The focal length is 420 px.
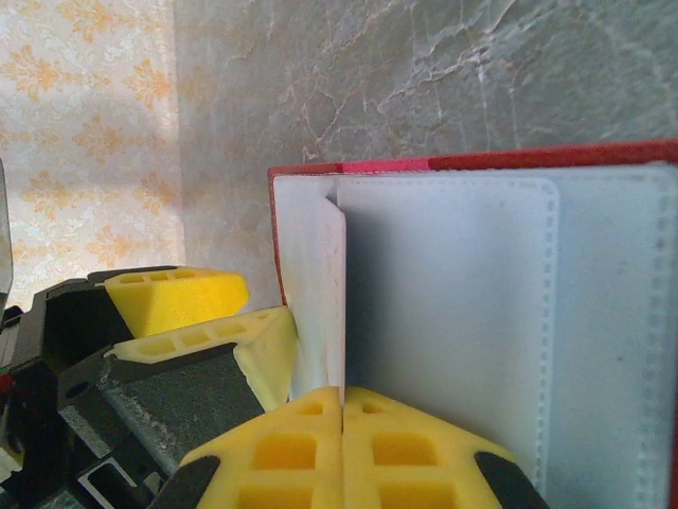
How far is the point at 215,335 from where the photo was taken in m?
0.137

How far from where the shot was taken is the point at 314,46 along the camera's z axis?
13.8 cm

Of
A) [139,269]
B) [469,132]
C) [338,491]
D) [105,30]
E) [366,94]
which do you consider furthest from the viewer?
[105,30]

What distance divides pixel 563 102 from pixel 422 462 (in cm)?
6.3

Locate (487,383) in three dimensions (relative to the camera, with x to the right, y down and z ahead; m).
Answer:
(0.024, 0.022, 0.068)

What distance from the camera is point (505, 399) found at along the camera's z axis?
6.5 cm

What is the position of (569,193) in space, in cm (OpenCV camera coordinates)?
(2.9, -0.7, 5.3)

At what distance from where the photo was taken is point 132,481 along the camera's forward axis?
121 mm

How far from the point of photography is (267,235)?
0.674 ft

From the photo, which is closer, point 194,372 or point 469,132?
point 469,132

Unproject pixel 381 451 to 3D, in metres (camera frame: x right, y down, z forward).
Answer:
(0.007, 0.035, 0.072)

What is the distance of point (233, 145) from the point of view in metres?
0.255

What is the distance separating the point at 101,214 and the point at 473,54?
58.7 centimetres

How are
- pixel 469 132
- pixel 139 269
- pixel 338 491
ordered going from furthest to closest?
pixel 139 269 > pixel 469 132 > pixel 338 491

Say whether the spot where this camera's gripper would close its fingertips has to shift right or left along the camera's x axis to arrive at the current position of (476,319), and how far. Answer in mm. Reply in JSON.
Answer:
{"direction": "right", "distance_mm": 22}

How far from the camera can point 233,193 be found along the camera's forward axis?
26.6 centimetres

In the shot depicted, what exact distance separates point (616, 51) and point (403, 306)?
0.055 metres

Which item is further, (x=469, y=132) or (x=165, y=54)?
(x=165, y=54)

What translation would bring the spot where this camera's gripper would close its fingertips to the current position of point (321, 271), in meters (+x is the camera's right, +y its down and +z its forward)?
(-0.007, -0.029, 0.026)

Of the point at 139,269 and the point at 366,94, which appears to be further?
the point at 139,269

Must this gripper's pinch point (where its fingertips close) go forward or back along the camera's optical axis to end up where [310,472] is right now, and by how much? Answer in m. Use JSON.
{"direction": "back", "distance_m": 0.033}

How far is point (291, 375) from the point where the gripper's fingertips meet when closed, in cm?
7.7

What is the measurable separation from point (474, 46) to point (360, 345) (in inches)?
2.72

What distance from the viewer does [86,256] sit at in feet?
1.824

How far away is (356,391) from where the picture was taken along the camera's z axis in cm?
8.7

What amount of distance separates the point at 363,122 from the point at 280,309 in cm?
7.8

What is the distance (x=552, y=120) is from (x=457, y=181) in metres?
0.017
